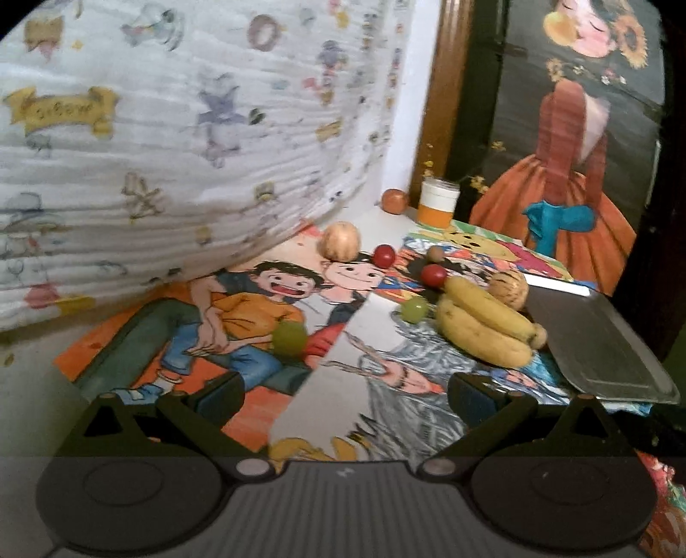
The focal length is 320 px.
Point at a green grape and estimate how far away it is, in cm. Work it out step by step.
Location: (415, 308)
Opposite edges: (402, 317), (428, 303)
Size in pixels = √((428 - 402)² + (317 - 303)²) = 30 px
True size ≈ 2.9 cm
Depth = focal length × true size / size in pixels = 320 × 2.9 / 30 = 30.9 cm
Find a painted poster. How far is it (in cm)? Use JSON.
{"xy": [565, 183], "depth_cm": 77.4}
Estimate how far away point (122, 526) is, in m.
0.033
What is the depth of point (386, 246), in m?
0.412
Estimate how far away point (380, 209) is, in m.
0.742
